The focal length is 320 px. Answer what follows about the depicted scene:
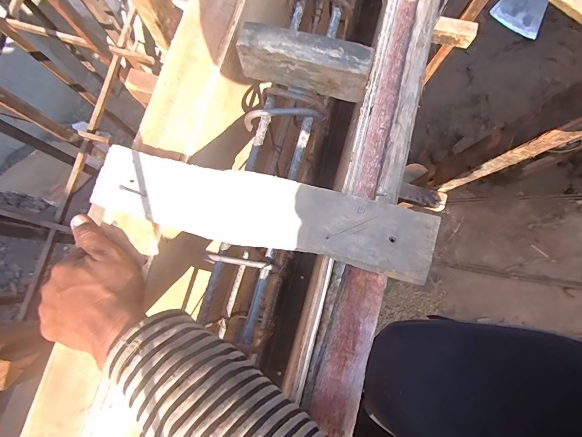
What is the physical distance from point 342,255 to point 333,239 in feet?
0.058

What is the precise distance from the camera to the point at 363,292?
1.046 ft

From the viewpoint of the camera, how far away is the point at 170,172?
332mm

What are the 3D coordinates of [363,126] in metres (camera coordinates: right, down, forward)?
(0.078, -0.099, 0.345)

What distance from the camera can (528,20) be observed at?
1.327 feet

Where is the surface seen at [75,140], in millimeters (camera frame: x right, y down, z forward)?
(-1239, -451, 1844)

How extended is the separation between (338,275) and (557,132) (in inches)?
20.04

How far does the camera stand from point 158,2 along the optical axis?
599 millimetres

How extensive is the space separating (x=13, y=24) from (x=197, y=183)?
2499 millimetres

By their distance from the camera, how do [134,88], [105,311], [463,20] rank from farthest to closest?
[463,20] → [134,88] → [105,311]

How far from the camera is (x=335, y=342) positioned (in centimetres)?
31.3

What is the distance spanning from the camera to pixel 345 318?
1.035 ft

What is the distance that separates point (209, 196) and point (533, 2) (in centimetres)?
46.8

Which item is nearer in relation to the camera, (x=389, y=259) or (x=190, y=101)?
(x=389, y=259)

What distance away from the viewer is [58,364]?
31.2 centimetres

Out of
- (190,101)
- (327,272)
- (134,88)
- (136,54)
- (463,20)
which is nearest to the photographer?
(327,272)

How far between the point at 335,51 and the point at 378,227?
7.69 inches

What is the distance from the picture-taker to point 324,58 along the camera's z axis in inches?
13.56

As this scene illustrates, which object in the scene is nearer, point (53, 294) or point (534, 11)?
point (53, 294)

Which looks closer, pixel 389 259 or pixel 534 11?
pixel 389 259

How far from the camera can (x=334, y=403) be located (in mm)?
303

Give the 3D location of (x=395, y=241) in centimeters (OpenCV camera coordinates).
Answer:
(10.2, 2.3, 31.3)

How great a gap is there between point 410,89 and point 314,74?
0.356 feet
